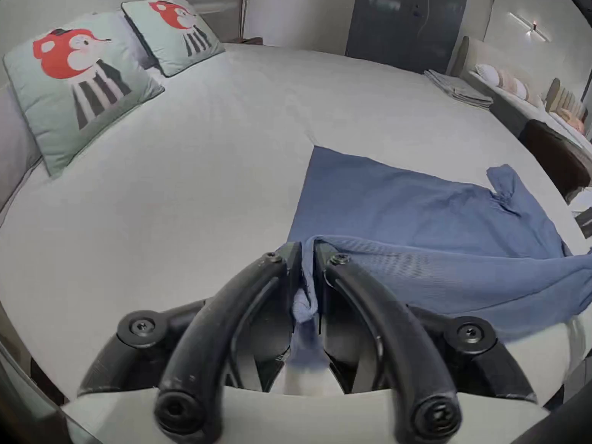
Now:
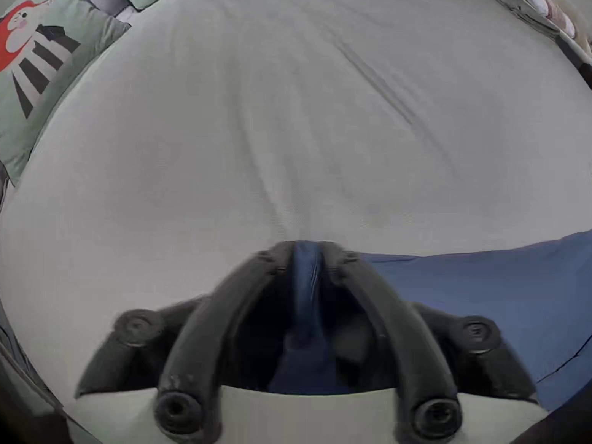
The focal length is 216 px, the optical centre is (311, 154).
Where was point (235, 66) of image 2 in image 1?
[256, 140]
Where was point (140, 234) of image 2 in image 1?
[210, 210]
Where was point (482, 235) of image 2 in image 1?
[378, 216]
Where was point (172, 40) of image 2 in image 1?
[210, 114]
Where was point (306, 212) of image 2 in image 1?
[295, 202]
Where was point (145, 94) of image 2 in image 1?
[200, 145]
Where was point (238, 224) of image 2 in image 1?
[265, 205]
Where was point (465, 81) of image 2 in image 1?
[380, 152]
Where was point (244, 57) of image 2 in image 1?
[261, 136]
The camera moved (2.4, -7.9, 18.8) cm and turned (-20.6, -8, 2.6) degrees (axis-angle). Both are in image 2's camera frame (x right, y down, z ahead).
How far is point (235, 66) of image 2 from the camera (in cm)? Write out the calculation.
Match in image 1: (256, 140)
Lens distortion: too large to triangulate
Depth by eye ≈ 20.2 cm
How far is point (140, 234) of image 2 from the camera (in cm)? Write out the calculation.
Match in image 1: (210, 210)
Lens distortion: too large to triangulate
Depth by eye ≈ 11.8 cm
